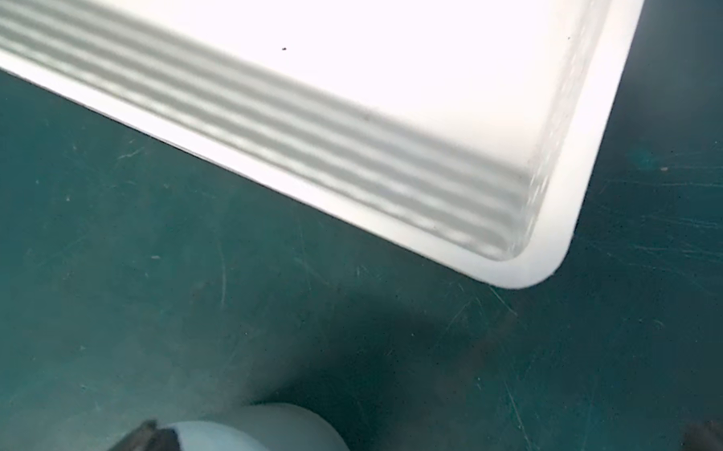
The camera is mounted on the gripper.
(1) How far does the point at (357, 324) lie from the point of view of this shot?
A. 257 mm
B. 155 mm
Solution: A
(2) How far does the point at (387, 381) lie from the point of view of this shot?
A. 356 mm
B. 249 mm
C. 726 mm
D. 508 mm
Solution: B
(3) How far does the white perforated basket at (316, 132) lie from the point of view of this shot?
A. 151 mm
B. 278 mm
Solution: B
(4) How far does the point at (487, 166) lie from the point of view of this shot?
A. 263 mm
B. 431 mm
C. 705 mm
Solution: A
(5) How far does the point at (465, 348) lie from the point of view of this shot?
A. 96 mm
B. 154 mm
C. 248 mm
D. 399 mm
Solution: C
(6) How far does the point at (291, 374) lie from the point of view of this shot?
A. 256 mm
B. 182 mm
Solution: A
